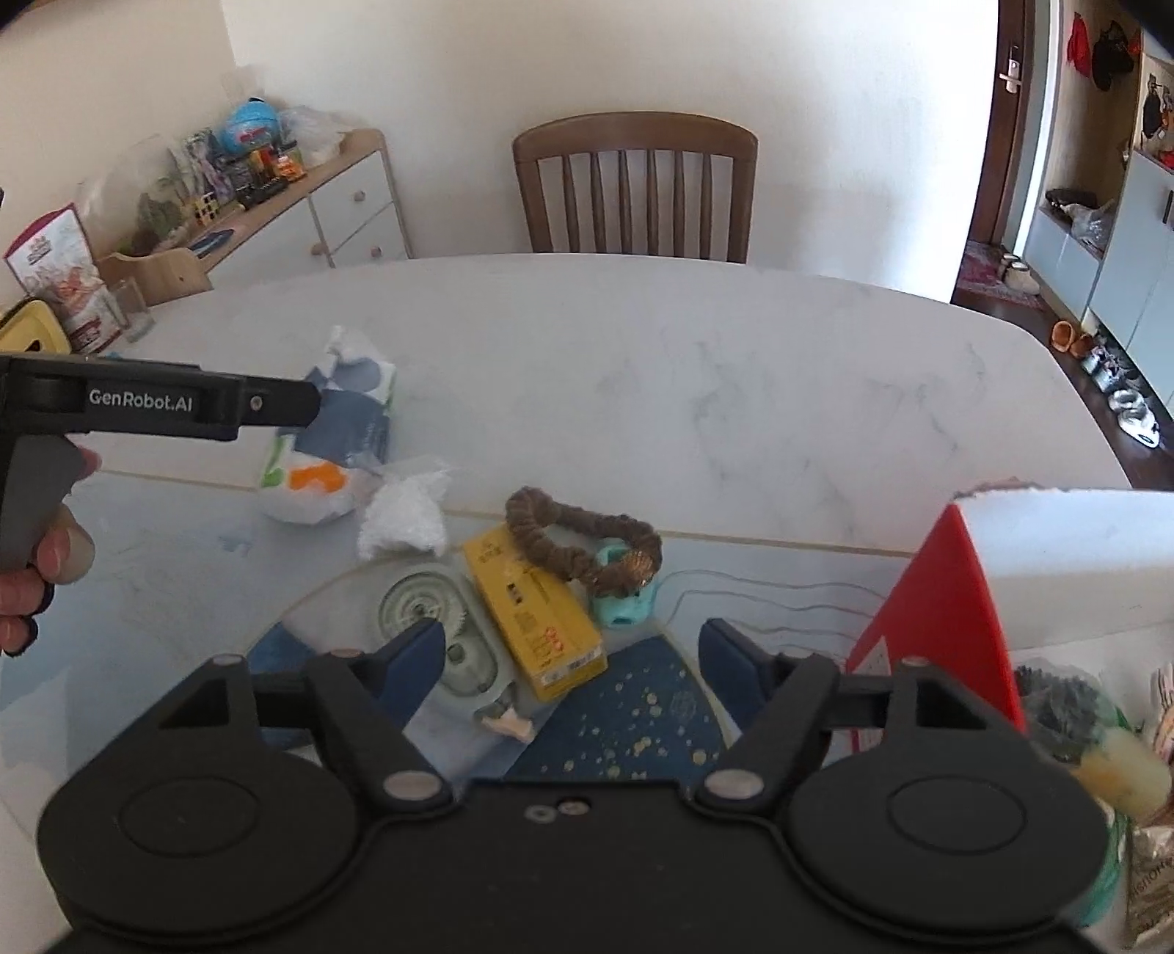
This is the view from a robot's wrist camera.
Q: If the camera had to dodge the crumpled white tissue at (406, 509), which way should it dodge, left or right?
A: Right.
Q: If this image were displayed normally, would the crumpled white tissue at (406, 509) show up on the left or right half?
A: Left.
